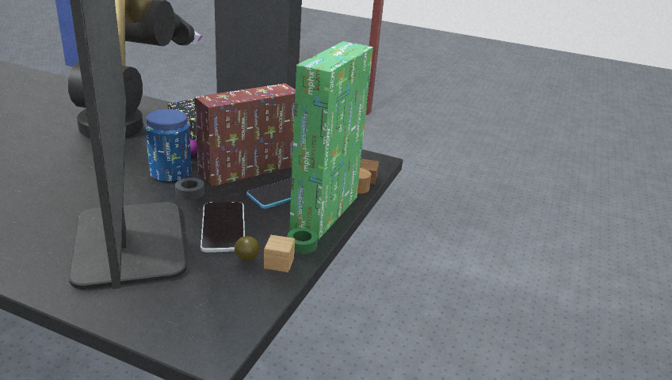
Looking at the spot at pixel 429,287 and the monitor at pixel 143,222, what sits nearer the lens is the monitor at pixel 143,222.
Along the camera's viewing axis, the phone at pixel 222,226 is 38.8 in out.
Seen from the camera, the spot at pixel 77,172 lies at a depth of 44.6 in.
